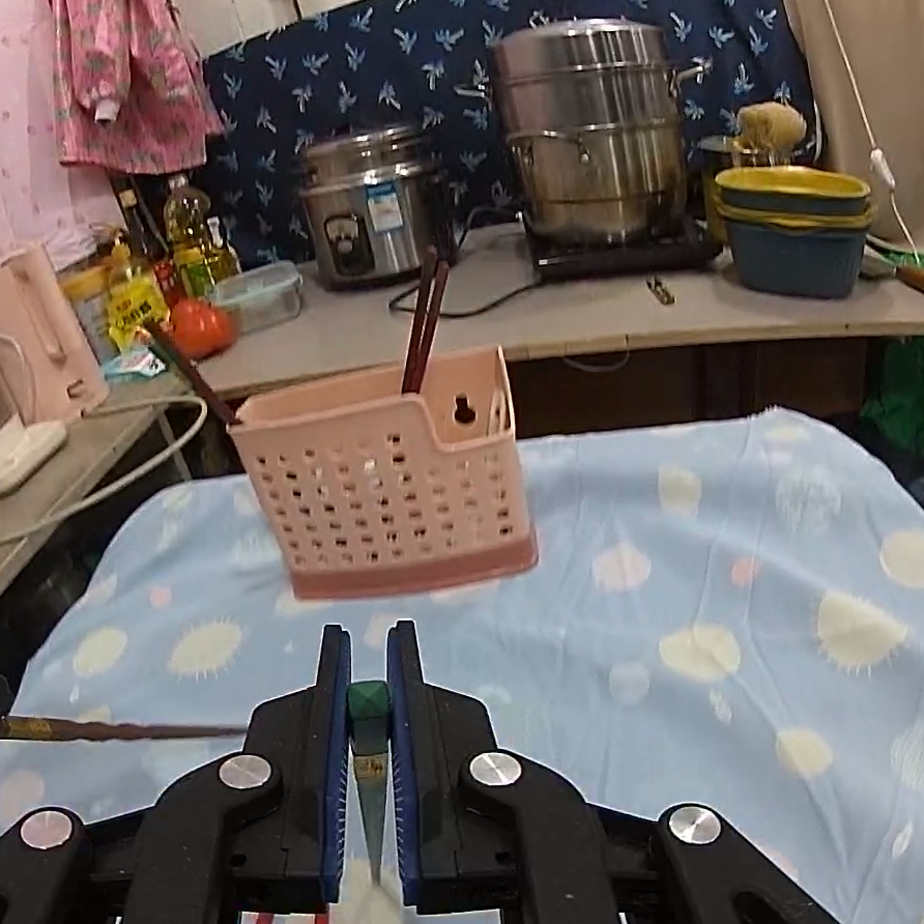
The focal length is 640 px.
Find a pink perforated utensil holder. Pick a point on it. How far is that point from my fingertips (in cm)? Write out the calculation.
Where the fingertips would meet: at (376, 665), depth ≈ 12.9 cm
Pink perforated utensil holder: at (386, 490), depth ≈ 42.1 cm
Forward = object depth - fingertip depth = 42.1 - 12.9 = 29.2 cm
Right of the fingertips ≈ 0.9 cm
Down from the fingertips ≈ -3.5 cm
Straight-line distance = sqrt(forward^2 + right^2 + down^2) = sqrt(29.2^2 + 0.9^2 + (-3.5)^2) = 29.4 cm
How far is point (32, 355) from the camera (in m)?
0.739
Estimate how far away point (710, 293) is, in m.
0.721
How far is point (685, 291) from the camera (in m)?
0.746
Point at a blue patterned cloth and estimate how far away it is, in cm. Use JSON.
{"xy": [380, 60], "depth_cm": 102.9}
